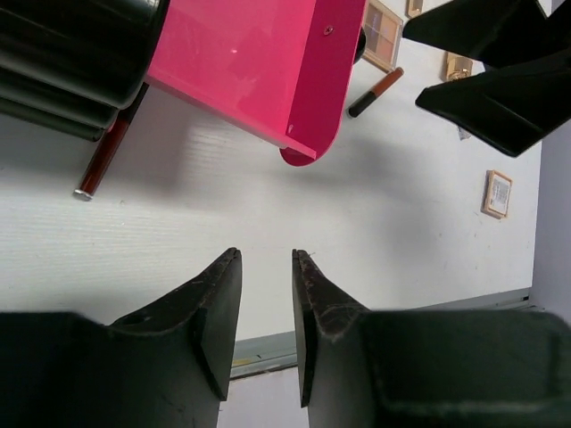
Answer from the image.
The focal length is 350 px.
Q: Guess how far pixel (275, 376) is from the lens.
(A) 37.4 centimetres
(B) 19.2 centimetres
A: (A) 37.4 centimetres
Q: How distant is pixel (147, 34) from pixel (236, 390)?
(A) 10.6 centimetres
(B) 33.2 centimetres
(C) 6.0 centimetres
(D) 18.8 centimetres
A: (B) 33.2 centimetres
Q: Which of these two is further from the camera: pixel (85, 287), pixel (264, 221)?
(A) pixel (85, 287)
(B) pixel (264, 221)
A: (B) pixel (264, 221)
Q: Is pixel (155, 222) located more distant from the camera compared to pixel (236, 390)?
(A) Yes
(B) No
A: (B) No
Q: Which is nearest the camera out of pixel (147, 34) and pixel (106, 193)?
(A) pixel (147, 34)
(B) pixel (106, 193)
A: (A) pixel (147, 34)
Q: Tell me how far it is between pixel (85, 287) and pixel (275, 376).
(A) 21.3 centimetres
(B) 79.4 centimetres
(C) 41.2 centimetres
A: (A) 21.3 centimetres
